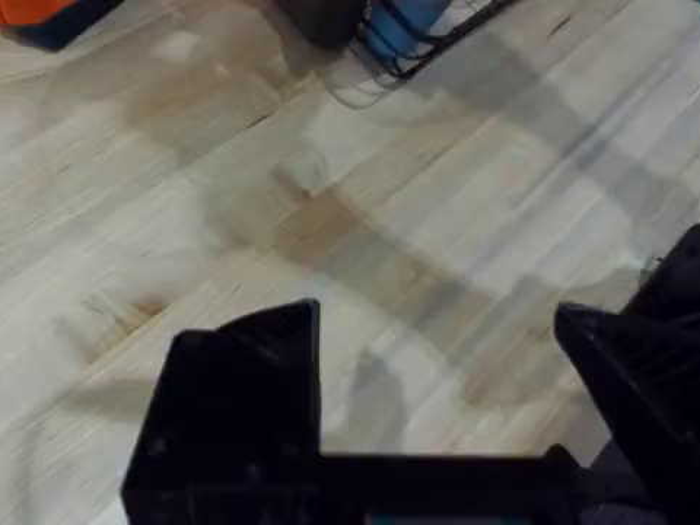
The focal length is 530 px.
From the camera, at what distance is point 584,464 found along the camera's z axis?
50.6 cm

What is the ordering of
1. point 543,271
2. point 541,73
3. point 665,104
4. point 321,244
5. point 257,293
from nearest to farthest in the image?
point 257,293 < point 321,244 < point 543,271 < point 541,73 < point 665,104

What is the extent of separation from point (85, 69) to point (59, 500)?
1.179 ft

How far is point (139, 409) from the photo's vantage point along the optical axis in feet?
1.32

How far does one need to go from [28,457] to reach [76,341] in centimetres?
8.7

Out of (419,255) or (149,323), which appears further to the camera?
(419,255)

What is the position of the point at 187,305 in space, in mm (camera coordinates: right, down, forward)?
(-136, 36, 435)

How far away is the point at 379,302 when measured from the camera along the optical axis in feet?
1.61

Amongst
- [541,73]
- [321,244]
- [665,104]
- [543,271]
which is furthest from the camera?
[665,104]

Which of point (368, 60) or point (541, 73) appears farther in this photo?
point (541, 73)

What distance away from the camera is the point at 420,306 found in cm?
50.1

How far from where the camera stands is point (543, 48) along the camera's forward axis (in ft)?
2.12

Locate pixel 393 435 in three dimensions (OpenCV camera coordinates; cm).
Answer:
(3.7, 14.9, 45.8)

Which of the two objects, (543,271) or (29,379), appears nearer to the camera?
(29,379)

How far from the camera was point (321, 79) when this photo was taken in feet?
1.77

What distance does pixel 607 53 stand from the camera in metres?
0.68

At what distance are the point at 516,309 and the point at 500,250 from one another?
0.204ft

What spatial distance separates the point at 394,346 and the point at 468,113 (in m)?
0.27

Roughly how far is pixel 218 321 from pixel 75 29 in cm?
29.2

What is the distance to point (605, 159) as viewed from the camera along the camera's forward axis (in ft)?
2.05

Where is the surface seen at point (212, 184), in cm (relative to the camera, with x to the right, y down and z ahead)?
(-12.4, -7.0, 47.2)

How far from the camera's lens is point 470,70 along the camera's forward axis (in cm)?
60.1

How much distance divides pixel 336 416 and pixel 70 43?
0.41 m
